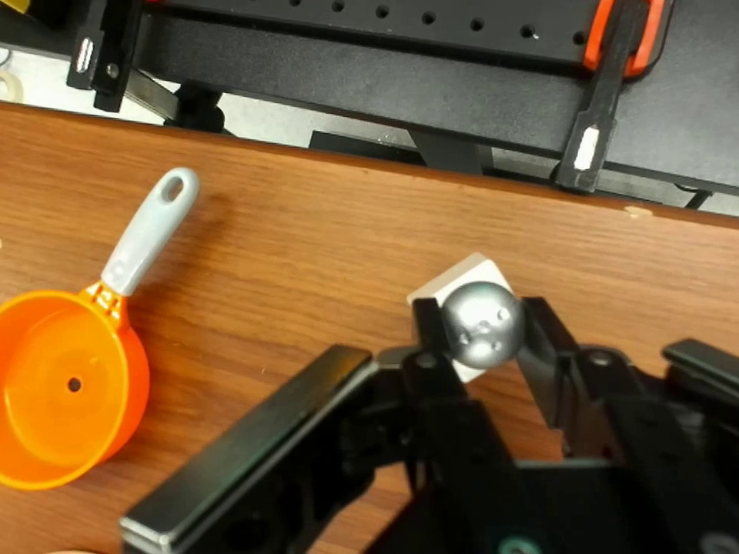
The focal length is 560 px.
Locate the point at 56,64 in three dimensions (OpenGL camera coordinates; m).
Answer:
(-0.654, 0.446, -1.203)

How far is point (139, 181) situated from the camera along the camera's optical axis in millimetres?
291

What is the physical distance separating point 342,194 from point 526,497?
0.660 feet

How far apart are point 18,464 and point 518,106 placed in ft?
0.983

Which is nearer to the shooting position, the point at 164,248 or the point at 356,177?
the point at 356,177

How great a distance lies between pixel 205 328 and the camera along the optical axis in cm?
27.8

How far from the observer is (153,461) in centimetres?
28.1

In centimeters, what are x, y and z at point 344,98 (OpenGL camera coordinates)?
(-1.4, 10.0, -31.5)

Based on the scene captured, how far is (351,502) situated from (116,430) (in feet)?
0.590

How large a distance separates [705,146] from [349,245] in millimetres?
176

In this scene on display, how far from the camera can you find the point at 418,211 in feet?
0.833

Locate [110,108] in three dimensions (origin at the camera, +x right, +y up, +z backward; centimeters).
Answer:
(-14.9, 9.7, -33.0)

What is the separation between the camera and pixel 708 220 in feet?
0.737

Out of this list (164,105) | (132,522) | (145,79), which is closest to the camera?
(132,522)

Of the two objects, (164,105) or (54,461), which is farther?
(164,105)

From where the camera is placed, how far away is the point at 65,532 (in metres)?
0.292

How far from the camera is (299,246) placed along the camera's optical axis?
0.267 metres

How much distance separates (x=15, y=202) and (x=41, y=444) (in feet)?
0.423

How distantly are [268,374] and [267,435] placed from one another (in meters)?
0.170

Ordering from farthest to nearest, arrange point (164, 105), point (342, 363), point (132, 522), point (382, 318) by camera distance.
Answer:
1. point (164, 105)
2. point (382, 318)
3. point (342, 363)
4. point (132, 522)

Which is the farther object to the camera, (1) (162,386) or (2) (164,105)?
(2) (164,105)

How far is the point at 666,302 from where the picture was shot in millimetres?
226

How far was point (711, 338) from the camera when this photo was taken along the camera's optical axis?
0.221 m
